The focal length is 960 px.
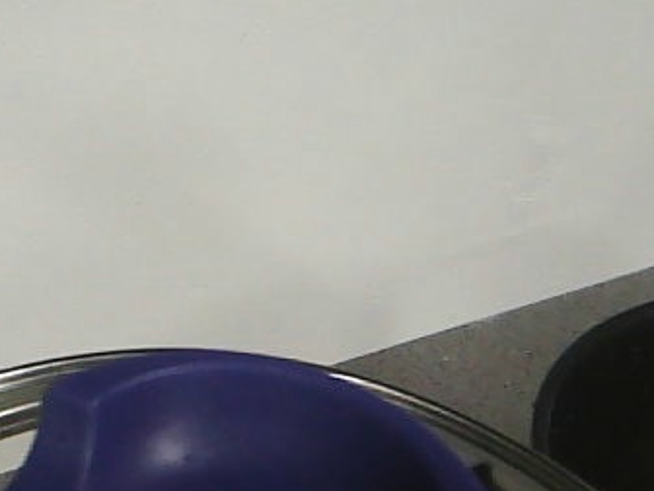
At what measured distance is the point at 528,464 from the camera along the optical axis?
0.188m

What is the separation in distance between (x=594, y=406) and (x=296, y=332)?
0.205 m

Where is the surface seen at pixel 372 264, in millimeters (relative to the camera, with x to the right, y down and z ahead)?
(23, 10, 500)

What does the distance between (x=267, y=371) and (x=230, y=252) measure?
0.339 metres

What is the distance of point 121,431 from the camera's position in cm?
10.8

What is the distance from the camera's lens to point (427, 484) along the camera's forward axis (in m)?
0.106

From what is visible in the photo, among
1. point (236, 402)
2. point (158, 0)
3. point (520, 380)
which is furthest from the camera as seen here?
point (520, 380)

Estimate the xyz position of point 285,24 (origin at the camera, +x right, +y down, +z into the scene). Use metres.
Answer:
(-0.018, -0.094, 0.410)

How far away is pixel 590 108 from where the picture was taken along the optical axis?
50.9 centimetres

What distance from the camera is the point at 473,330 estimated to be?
55.5 centimetres

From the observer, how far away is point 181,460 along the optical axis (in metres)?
0.110

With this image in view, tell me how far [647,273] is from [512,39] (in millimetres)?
200

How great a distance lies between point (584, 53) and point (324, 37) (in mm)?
143

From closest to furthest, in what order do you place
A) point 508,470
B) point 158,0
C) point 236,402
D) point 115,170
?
point 236,402 < point 508,470 < point 158,0 < point 115,170

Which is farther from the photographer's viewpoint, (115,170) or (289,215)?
(289,215)

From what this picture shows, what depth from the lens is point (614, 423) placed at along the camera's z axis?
1.112 feet

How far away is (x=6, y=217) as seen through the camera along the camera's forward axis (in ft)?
1.285

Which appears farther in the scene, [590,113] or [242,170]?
[590,113]

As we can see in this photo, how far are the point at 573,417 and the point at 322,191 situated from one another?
189 millimetres

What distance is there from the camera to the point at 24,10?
0.357m

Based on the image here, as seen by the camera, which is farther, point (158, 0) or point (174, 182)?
point (174, 182)

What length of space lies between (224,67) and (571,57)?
7.07 inches

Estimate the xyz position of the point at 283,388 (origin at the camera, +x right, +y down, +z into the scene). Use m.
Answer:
(-0.005, 0.018, 0.118)
